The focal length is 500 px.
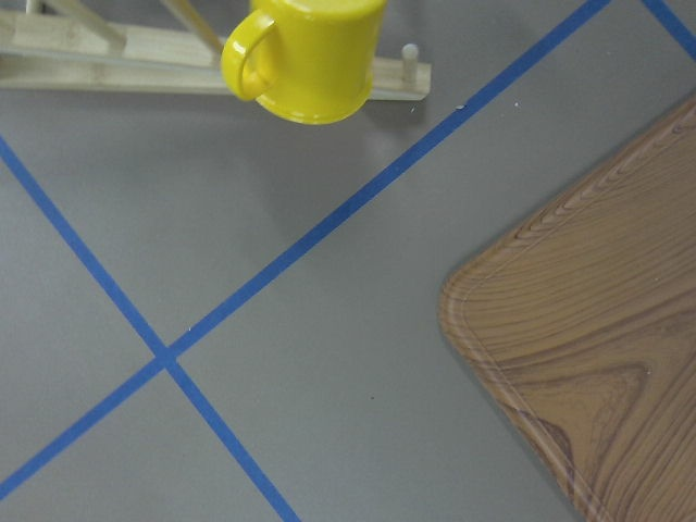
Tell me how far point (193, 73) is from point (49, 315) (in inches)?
7.84

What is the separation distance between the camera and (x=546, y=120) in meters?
0.327

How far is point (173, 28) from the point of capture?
35.0 centimetres

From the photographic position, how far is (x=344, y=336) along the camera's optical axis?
13.42 inches

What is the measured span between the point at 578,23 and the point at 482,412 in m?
0.261

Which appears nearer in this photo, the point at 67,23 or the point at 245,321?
the point at 67,23

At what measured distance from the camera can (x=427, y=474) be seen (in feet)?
1.106

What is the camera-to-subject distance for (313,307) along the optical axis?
0.343 meters

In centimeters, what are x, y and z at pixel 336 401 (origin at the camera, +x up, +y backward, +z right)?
(-9.4, -34.2, -0.8)

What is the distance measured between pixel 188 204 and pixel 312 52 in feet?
0.507

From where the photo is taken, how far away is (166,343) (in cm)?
35.3

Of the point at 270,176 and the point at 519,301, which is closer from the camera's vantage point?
the point at 519,301

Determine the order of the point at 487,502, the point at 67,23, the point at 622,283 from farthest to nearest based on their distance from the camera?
the point at 487,502, the point at 622,283, the point at 67,23

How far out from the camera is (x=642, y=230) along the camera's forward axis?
1.018ft

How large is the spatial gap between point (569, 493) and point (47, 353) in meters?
0.368

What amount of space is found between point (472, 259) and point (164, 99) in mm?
237

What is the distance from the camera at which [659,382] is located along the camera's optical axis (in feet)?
1.025

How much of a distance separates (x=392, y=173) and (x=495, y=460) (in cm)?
20.2

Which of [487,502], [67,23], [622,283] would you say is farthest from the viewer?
[487,502]

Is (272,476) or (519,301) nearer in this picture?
(519,301)

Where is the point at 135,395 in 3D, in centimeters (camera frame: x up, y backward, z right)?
(-9.3, -35.5, -15.0)

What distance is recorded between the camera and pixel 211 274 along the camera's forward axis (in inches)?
13.73

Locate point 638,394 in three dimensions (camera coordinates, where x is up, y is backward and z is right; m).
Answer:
(-0.082, -0.314, 0.181)
